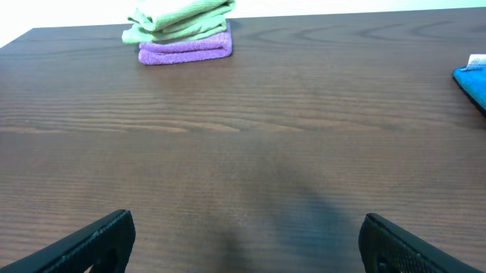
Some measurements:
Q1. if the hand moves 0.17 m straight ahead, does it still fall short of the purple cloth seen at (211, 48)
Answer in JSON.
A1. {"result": true}

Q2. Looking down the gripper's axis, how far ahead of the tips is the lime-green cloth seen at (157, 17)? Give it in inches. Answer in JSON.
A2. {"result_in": 12.9}

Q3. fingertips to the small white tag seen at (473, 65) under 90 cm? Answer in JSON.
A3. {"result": true}

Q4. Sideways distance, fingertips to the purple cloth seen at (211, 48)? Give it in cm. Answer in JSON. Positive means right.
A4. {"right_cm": -5.5}

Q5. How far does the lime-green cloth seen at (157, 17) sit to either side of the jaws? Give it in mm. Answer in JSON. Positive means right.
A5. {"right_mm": -128}

